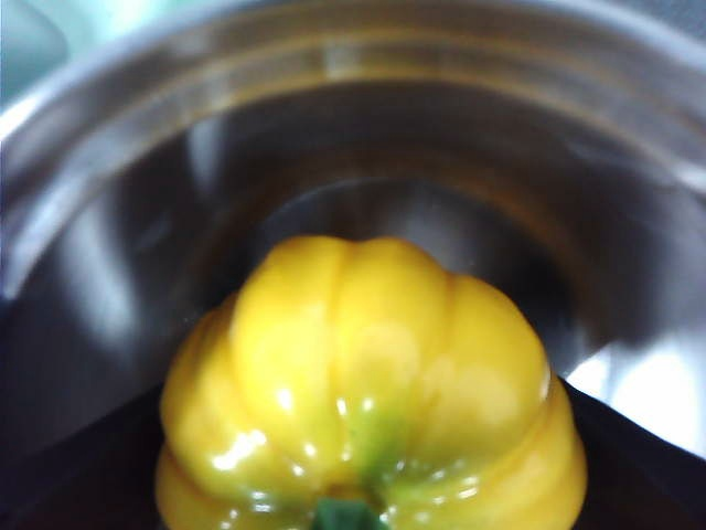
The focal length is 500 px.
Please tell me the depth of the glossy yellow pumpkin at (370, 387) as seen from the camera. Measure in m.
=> 0.070 m
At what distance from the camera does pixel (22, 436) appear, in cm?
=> 9.9 cm
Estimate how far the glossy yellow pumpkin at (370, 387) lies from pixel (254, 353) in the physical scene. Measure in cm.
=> 1.8 cm
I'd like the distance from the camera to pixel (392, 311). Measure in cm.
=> 7.6 cm
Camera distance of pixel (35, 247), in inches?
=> 4.1 in
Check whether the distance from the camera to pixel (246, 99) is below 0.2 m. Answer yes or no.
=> Yes
